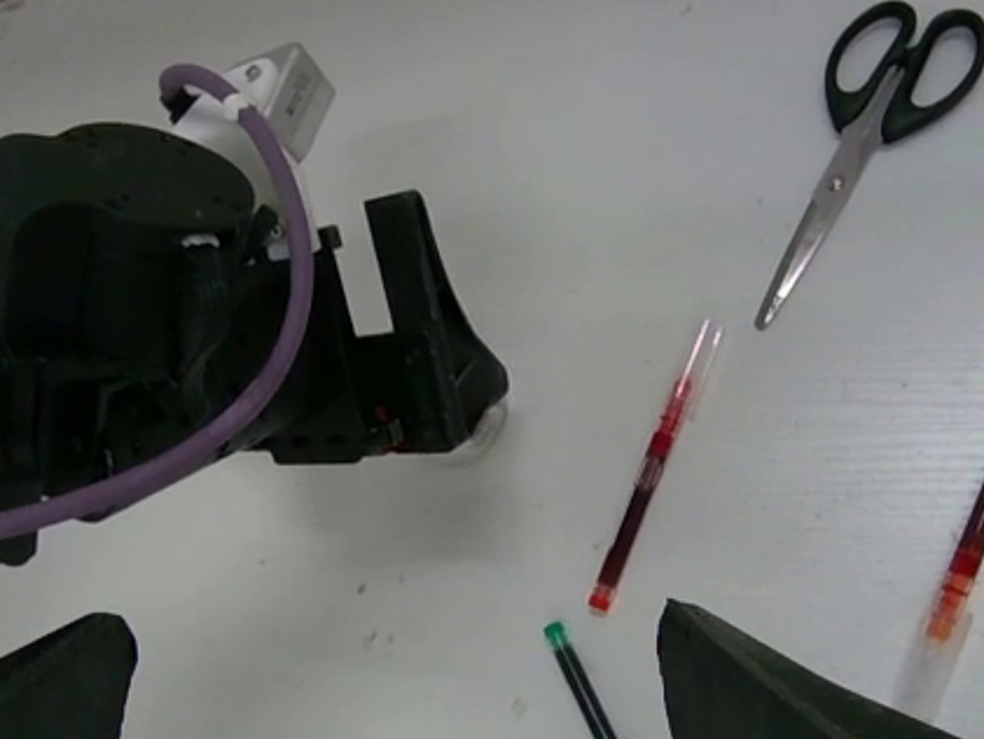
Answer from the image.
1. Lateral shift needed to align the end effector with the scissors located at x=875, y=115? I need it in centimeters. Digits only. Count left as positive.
-20.8
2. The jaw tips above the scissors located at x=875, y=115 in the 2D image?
no
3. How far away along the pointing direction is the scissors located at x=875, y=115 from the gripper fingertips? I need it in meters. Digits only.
0.316
